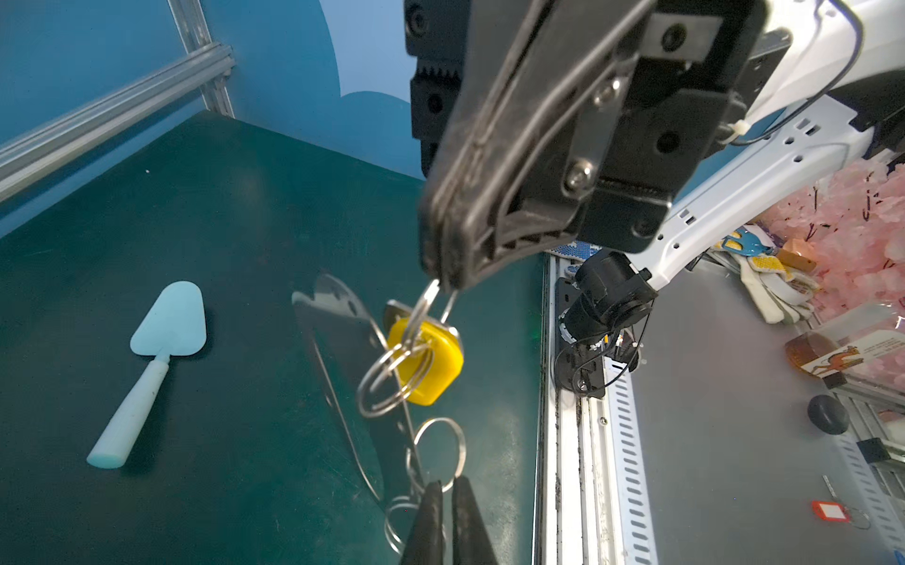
Euclidean distance to the light blue toy shovel @ (171, 332) from fingertips:
16.4 inches
